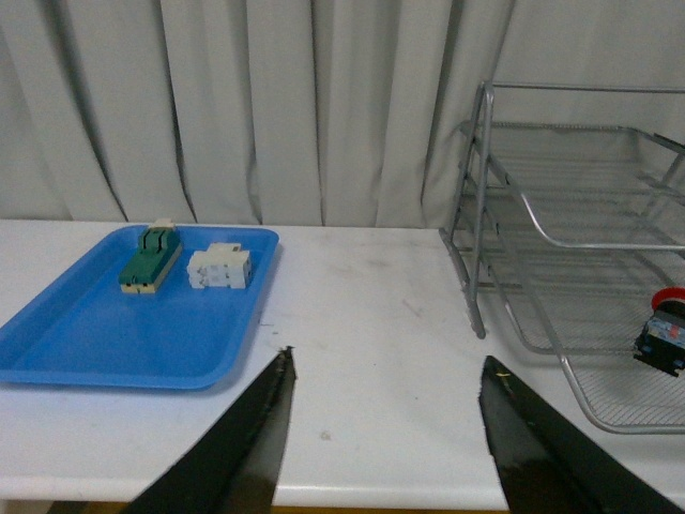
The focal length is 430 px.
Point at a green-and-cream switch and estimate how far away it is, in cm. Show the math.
Position in the image: (149, 260)
Edges: (136, 251), (169, 269)
Size in the image = sqrt((169 - 136)**2 + (269 - 251)**2) = 38 px
Real size ~ 5.3 cm
Depth = focal length * real size / size in the image = 430 * 5.3 / 38 = 60.0 cm
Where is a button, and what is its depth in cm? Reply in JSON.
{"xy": [664, 334], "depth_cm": 33.2}
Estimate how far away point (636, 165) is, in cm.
65.9
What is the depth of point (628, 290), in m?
0.572
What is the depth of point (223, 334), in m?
0.502
